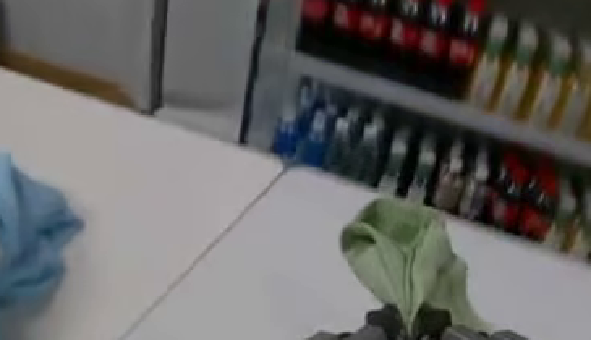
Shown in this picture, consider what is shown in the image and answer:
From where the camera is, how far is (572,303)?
476mm

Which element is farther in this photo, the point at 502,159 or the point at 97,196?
the point at 502,159

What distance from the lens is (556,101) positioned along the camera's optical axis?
45.44 inches

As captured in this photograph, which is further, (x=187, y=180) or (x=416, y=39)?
(x=416, y=39)

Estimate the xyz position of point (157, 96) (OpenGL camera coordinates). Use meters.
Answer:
(-0.523, 0.285, -2.191)

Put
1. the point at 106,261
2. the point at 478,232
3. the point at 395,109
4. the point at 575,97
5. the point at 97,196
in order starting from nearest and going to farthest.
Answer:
the point at 106,261, the point at 97,196, the point at 478,232, the point at 575,97, the point at 395,109

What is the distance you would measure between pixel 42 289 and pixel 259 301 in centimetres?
14.6

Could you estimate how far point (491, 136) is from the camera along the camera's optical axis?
142.6 cm

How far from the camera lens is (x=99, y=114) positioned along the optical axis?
2.124 ft

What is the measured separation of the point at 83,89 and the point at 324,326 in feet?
7.080

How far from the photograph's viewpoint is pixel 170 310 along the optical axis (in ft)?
1.291

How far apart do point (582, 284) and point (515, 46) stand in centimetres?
79.5

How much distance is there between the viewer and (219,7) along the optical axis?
1987 millimetres

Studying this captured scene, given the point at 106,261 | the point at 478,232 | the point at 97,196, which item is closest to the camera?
the point at 106,261

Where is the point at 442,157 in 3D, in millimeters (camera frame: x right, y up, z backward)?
(382, 32, -1342)

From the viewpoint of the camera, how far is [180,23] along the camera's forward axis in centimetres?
206.5

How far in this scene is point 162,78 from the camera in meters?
2.179

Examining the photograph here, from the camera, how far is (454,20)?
3.886 feet

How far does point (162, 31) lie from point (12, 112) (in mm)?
1541

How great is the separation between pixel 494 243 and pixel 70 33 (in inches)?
83.09

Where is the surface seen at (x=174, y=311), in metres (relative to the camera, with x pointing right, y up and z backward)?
(-0.084, -0.101, -0.392)

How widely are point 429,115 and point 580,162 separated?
17.00 inches

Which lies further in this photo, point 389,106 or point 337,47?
point 389,106
